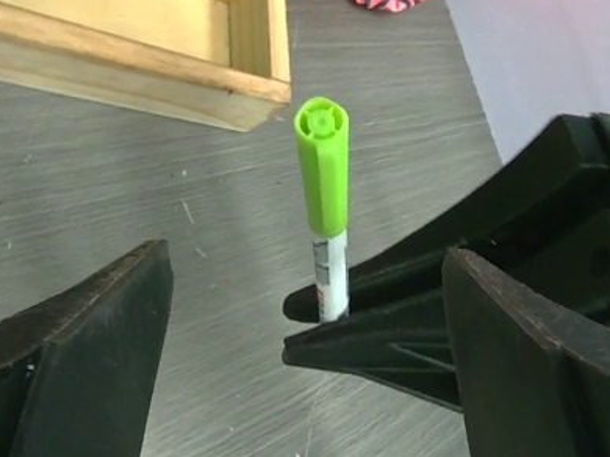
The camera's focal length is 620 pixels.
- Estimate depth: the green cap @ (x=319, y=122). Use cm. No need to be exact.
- 14 centimetres.
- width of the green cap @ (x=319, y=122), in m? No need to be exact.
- 0.01 metres.
